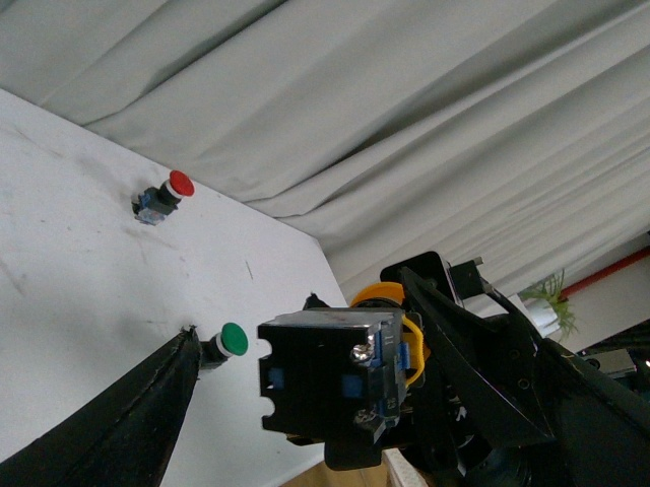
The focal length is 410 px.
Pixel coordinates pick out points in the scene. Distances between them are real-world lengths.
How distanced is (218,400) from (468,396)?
376 millimetres

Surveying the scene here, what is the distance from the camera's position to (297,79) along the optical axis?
54.4 cm

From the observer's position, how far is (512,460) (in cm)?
20.8

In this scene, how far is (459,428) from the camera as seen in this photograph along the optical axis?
197 millimetres

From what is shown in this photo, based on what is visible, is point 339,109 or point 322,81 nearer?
point 322,81

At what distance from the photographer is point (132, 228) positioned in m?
0.49

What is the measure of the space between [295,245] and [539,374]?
0.85 m

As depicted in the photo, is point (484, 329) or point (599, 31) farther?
point (599, 31)

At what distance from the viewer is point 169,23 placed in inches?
16.10

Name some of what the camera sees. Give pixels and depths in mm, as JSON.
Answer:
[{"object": "grey curtain", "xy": [406, 123], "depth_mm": 723}, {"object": "red-capped button", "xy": [168, 195], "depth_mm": 497}]

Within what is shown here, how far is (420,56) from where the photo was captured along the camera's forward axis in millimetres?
583

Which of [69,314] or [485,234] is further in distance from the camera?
[485,234]

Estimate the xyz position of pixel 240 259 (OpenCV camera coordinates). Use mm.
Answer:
(-143, 16, 683)

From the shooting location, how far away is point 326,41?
1.652ft

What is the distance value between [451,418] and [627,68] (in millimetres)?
904

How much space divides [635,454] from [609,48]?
0.83 m

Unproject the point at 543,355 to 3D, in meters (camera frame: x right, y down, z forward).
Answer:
(0.052, 0.025, 0.095)

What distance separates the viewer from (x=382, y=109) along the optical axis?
65.6cm
